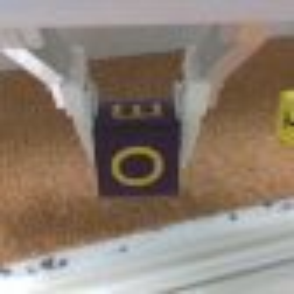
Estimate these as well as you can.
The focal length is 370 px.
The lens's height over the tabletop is 136 millimetres.
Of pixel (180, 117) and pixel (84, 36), pixel (180, 117) is higher.
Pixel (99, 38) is 19 millimetres above the tabletop.
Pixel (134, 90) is 0 millimetres above the tabletop.
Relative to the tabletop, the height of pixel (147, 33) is 18 millimetres.
